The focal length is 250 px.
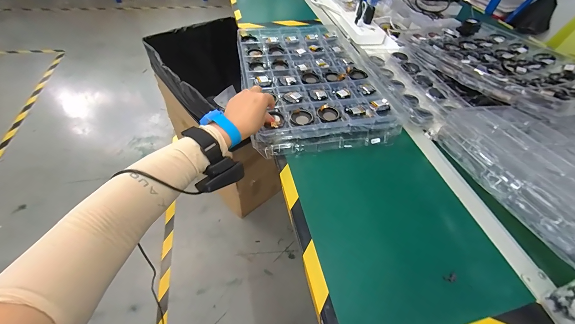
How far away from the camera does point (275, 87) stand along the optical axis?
1.859 ft

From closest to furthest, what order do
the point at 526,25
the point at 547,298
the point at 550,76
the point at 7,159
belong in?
the point at 547,298, the point at 550,76, the point at 7,159, the point at 526,25

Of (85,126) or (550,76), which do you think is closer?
(550,76)

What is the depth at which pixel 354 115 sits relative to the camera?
50.8cm

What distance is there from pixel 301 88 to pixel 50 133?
1774 mm

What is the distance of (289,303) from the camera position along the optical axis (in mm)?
1004

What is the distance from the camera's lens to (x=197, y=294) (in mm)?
974

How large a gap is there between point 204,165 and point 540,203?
482 mm

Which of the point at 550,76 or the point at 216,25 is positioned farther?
the point at 216,25

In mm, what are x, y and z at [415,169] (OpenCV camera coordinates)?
(262, 16, 510)

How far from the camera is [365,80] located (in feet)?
1.958

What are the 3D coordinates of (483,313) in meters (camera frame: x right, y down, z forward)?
(0.255, 0.197, 0.325)

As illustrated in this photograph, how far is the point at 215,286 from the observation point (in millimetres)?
1006

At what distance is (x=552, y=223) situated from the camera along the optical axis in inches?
13.77

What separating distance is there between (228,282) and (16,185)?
1.255 m

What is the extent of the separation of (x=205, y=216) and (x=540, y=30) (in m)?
2.286

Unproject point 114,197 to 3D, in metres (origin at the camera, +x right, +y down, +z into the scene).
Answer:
(-0.186, 0.038, 0.268)

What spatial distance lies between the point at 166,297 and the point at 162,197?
0.897 meters

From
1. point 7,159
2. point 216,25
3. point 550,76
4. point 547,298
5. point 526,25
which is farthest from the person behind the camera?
point 526,25

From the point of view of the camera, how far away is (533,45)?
0.677 meters

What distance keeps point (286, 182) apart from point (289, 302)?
2.532 ft

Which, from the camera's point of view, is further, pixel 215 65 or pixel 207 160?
pixel 215 65

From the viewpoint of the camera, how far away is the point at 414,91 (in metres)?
0.604
